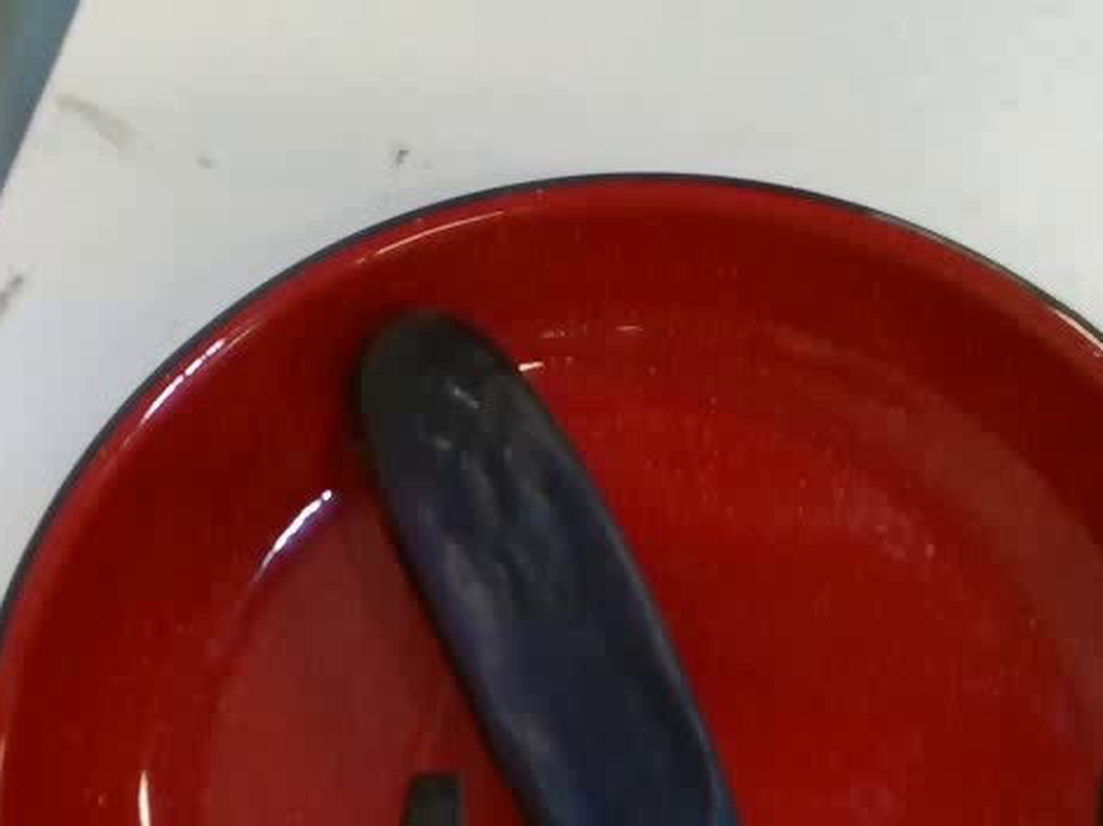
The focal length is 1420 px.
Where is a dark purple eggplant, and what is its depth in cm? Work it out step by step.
Position in the image: (559, 658)
Endpoints: (482, 725), (668, 636)
Span in the image = sqrt((668 - 482)^2 + (725 - 636)^2) = 206 px
Physical span: about 3.8 cm
Distance from the camera = focal length * physical span / span in the image = 1420 * 3.8 / 206 = 26.2 cm
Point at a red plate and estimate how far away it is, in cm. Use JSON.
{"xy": [937, 472], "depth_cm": 30.1}
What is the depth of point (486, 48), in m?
0.354
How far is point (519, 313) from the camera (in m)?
0.311
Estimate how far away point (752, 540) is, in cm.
30.1
